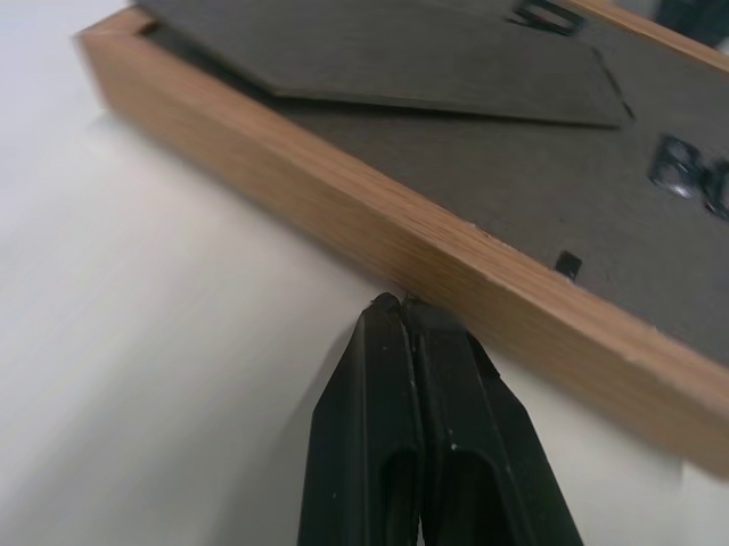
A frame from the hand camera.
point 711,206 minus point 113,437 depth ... 3 centimeters
